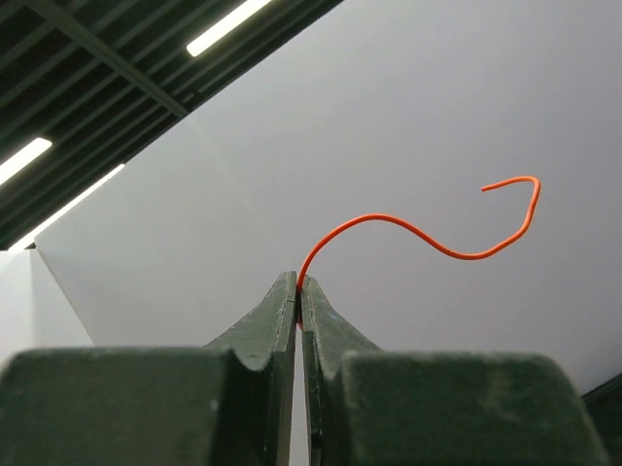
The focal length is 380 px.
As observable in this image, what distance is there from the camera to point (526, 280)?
1.954 ft

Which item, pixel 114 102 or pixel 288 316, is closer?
pixel 288 316

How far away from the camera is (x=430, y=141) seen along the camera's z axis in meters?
0.615

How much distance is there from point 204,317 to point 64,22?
1.566m

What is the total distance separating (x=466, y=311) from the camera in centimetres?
60.7

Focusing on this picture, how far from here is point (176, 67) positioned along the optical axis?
84.70 inches

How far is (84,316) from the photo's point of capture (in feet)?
2.259

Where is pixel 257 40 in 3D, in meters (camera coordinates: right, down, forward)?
(-0.299, -1.271, 2.451)

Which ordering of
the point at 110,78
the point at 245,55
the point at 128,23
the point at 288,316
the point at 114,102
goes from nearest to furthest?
1. the point at 288,316
2. the point at 128,23
3. the point at 110,78
4. the point at 114,102
5. the point at 245,55

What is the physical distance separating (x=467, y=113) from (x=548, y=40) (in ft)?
0.538

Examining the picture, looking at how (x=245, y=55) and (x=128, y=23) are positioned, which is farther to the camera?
(x=245, y=55)

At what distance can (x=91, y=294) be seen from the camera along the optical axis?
0.687m

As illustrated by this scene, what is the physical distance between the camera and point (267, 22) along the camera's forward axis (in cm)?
233.6

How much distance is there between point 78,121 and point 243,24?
3.596 feet

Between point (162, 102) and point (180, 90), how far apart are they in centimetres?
13.1

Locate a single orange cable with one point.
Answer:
[418,233]

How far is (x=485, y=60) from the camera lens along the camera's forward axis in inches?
23.75

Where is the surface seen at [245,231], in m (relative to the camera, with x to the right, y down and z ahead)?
(-0.099, -0.009, 0.653)
